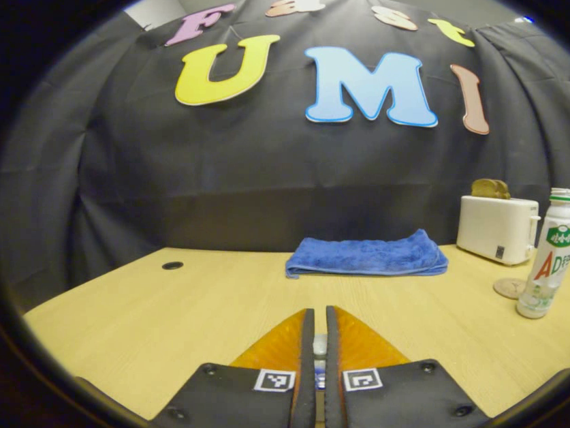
is the point at 355,371 nearer to camera compared to the point near 320,344
True or false? -> true
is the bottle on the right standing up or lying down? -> it's standing upright.
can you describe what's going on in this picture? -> a gripper with dark jaws and orange fingertips is pointed at a light wooden table with a blue cloth, a white toaster and a white bottle on it. behind the table hangs a black curtain with colorful letters stuck to it. the view is rounded and dark at the corners, like a fisheye lens.
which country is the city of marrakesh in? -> marrakesh is in morocco.
